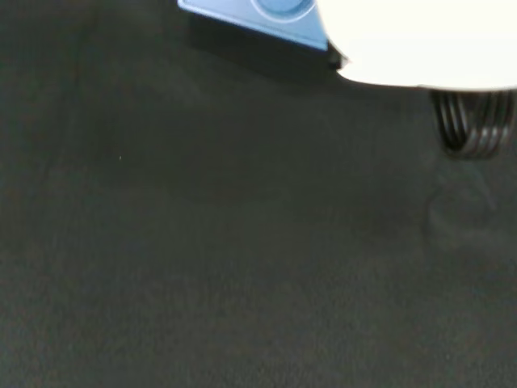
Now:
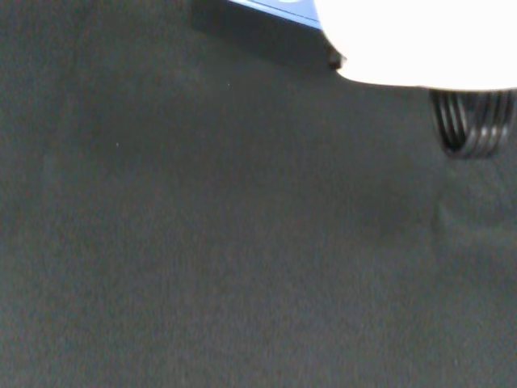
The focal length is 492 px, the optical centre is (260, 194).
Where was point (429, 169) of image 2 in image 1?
[418, 175]
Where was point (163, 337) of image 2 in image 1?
[169, 341]
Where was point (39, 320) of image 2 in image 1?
[48, 329]
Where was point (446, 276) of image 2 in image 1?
[436, 275]
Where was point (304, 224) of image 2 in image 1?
[302, 229]
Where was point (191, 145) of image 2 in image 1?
[191, 156]
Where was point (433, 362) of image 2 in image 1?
[426, 357]
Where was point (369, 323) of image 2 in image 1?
[365, 322]
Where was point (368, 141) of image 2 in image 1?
[361, 149]
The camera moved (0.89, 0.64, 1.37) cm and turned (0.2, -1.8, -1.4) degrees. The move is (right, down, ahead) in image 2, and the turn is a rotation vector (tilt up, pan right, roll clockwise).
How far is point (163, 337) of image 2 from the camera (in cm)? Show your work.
In image 1: (169, 341)
Lens distortion: small
With the camera's turn undone = (169, 341) rotated by (-0.2, 1.8, 1.4) degrees = (181, 340)
Shift in x = 181 - 163 = 18 px
Pixels from centre = 181 - 260 = -79 px
Depth = (focal length * move right - pixels from centre * move ahead) / shift = (492 * 0.89 - (-79) * 1.37) / 18 = (437.88 - (-108.23)) / 18 = 546.11 / 18 = 30.3 cm
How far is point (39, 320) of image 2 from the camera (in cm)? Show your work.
In image 1: (48, 329)
Lens distortion: small
With the camera's turn undone = (48, 329) rotated by (-0.2, 1.8, 1.4) degrees = (63, 324)
Shift in x = 63 - 39 = 24 px
Pixels from centre = 63 - 260 = -197 px
Depth = (focal length * move right - pixels from centre * move ahead) / shift = (492 * 0.89 - (-197) * 1.37) / 24 = (437.88 - (-269.89)) / 24 = 707.77 / 24 = 29.5 cm
